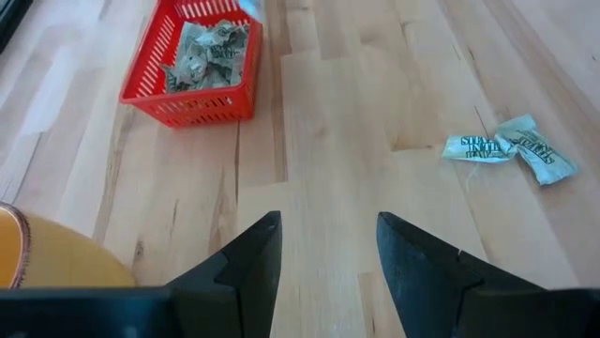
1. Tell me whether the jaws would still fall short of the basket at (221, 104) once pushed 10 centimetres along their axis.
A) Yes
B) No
A)
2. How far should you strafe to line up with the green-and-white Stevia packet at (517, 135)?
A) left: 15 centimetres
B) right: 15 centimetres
B)
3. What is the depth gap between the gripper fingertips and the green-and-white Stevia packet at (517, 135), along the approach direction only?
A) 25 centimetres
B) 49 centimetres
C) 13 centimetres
C)
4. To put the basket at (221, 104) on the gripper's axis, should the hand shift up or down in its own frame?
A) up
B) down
A)
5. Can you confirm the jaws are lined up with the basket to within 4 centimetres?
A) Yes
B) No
B)
